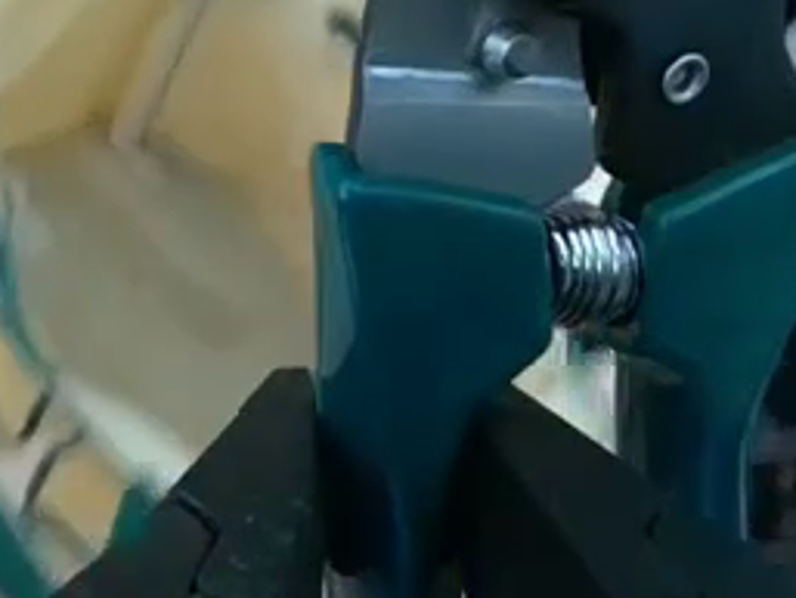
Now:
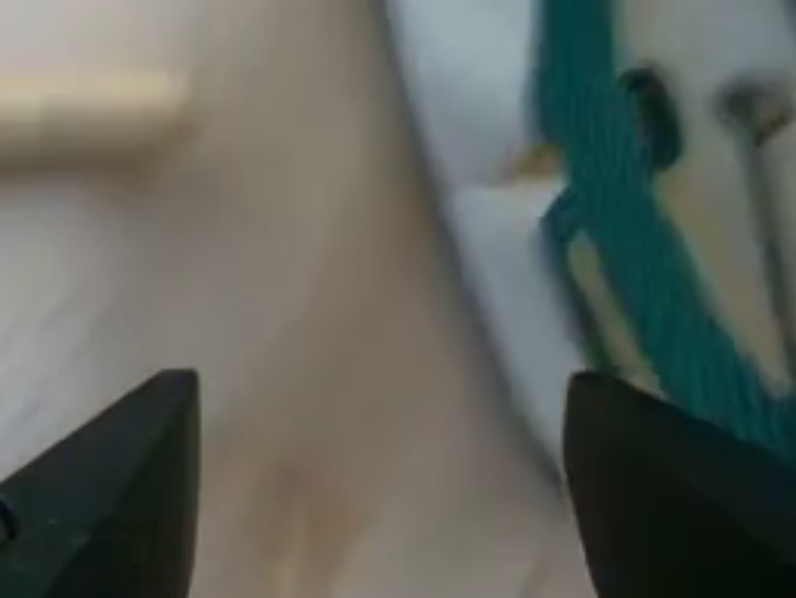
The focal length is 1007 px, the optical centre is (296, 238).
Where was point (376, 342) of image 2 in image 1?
hidden
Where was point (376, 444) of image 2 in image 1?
out of view
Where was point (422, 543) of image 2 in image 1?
out of view
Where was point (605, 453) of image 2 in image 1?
on the gripper
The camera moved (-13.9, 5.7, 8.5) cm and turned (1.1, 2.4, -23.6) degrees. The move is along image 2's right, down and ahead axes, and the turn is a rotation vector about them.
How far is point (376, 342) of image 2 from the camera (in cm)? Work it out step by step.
In image 1: hidden, so can't triangulate
Estimated depth ≈ 22.5 cm
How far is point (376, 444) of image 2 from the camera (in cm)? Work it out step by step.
In image 1: out of view, so can't triangulate
Estimated depth ≈ 22.0 cm
